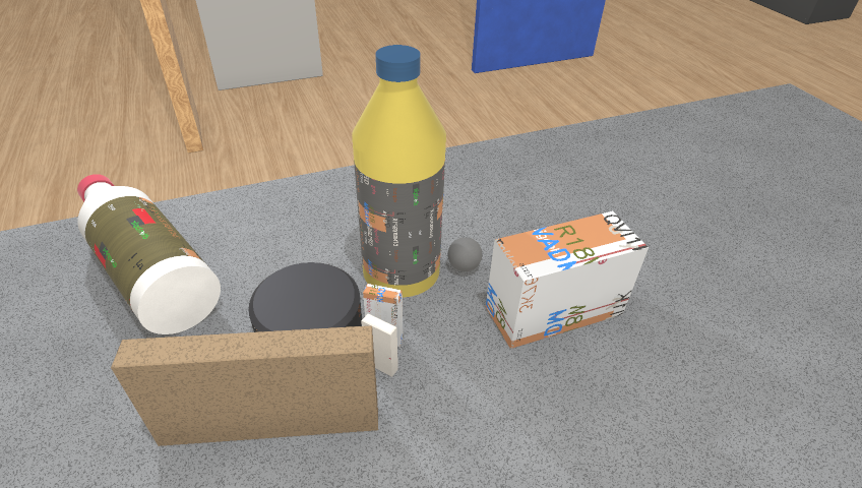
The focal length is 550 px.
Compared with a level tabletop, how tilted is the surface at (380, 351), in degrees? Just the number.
90
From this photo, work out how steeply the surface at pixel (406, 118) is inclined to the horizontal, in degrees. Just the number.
61
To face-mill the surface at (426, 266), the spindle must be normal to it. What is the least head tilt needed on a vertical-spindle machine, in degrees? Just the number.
90
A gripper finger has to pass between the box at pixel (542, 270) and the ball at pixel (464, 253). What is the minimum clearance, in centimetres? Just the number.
4
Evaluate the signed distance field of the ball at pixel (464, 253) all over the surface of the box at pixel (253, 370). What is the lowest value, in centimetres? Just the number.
14
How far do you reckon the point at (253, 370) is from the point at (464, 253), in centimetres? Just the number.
22
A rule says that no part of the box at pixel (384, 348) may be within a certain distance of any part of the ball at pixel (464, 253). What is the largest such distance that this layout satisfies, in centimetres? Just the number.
11
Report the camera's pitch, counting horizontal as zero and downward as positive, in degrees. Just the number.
42
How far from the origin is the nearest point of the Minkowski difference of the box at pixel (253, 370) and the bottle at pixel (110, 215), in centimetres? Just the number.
7
